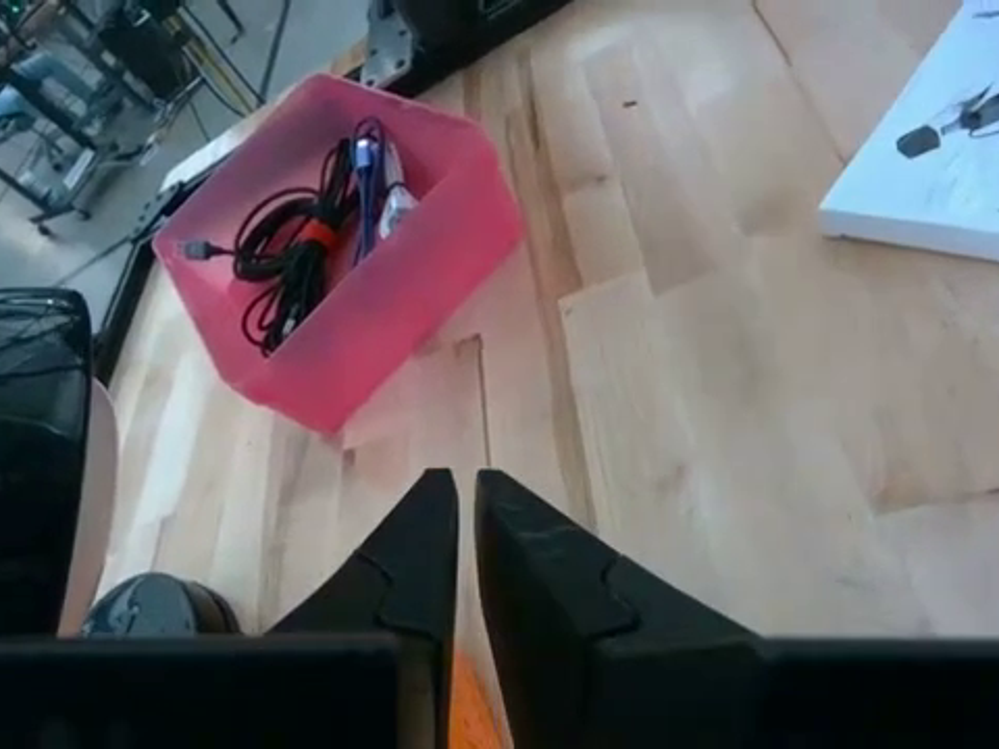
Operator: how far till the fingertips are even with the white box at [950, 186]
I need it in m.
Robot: 0.159m.
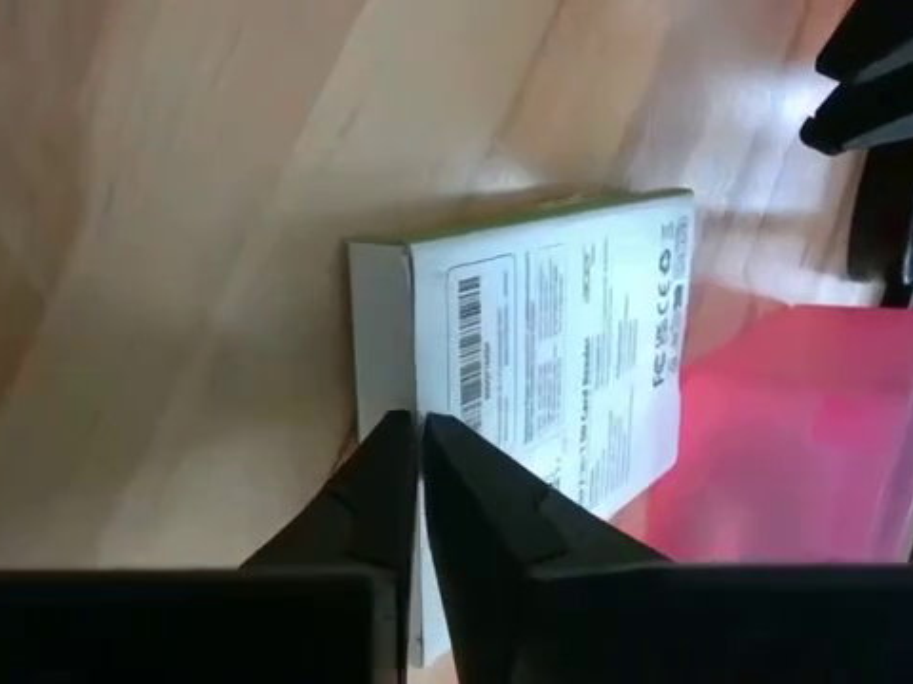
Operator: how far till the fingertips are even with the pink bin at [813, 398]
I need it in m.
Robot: 0.085m.
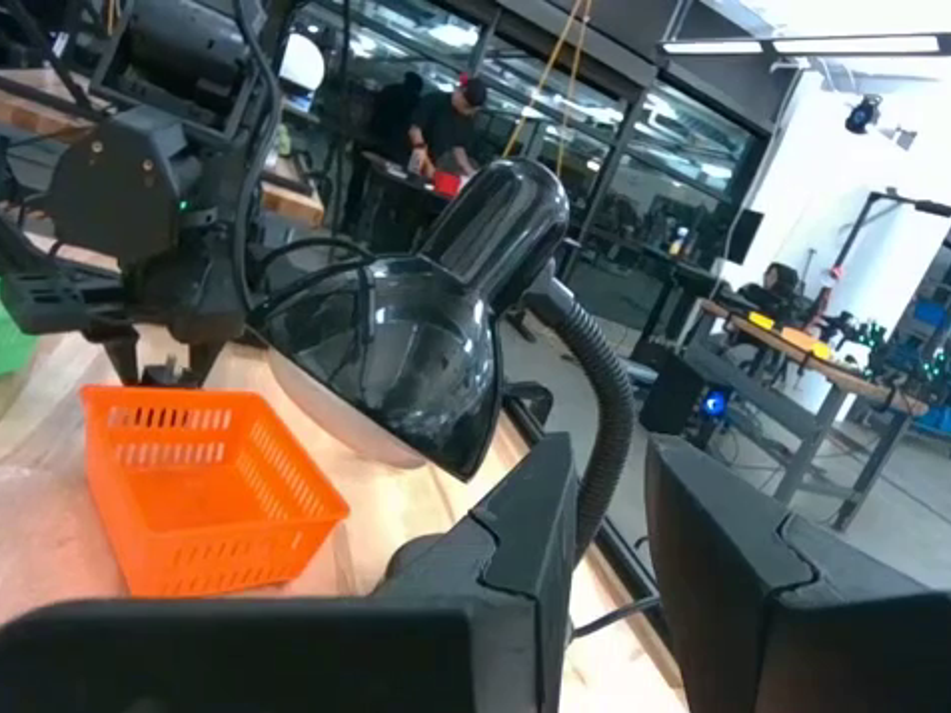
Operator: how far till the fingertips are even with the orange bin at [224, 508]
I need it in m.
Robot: 0.262m.
